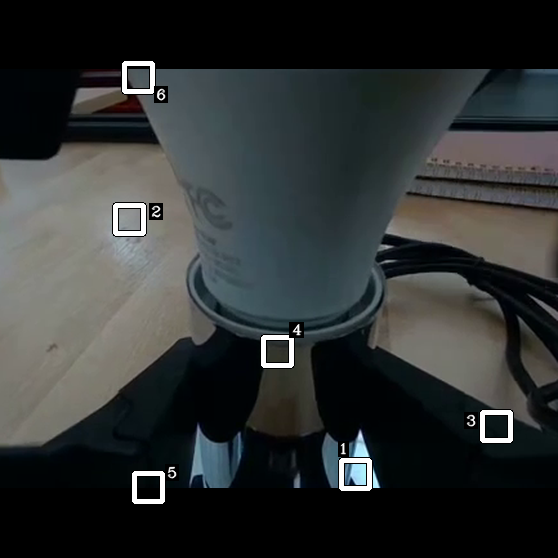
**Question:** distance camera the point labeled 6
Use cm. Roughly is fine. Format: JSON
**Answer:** {"answer_cm": 5}

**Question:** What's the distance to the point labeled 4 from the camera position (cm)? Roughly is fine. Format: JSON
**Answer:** {"answer_cm": 7}

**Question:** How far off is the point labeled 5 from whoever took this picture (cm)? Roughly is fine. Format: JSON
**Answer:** {"answer_cm": 6}

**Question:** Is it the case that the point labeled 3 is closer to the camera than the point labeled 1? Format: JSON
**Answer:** {"answer": true}

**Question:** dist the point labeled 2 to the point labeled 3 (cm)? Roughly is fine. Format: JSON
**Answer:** {"answer_cm": 27}

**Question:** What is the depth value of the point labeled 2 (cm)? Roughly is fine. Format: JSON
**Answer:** {"answer_cm": 29}

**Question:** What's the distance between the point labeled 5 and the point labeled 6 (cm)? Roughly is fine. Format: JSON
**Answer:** {"answer_cm": 6}

